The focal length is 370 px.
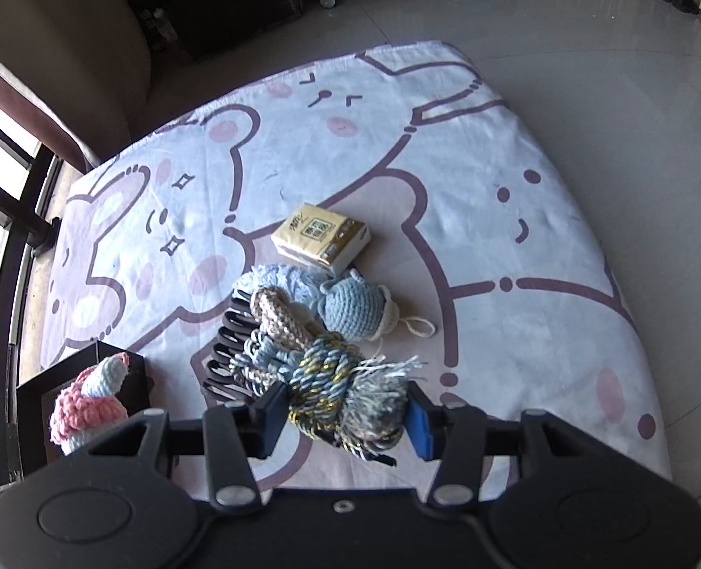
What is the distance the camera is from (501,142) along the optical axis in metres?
0.364

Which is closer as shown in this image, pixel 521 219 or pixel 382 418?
pixel 382 418

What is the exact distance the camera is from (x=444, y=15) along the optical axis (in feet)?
2.611

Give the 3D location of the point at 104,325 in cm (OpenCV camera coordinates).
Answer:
(-30.2, 4.7, 38.2)

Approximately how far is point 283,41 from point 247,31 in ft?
0.455

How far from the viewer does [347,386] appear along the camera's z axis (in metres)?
0.127

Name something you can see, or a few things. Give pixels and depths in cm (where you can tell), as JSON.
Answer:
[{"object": "braided cord tassel", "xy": [340, 385]}, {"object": "blue crochet toy", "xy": [354, 306], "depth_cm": 26.9}, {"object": "tissue pack", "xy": [322, 238], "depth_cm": 31.8}]

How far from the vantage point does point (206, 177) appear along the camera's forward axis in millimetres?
434

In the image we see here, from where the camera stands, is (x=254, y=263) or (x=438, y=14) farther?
(x=438, y=14)

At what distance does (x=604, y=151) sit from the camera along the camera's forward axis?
0.535m

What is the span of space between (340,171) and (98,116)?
58.8 centimetres

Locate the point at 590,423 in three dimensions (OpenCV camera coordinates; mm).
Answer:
(197, 112, 241)

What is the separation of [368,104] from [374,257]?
220 millimetres

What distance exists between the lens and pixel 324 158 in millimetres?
400

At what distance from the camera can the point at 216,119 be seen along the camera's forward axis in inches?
18.73

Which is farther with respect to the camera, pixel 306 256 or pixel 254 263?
pixel 254 263

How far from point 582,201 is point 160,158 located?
2.150 ft

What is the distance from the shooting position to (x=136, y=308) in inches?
14.85
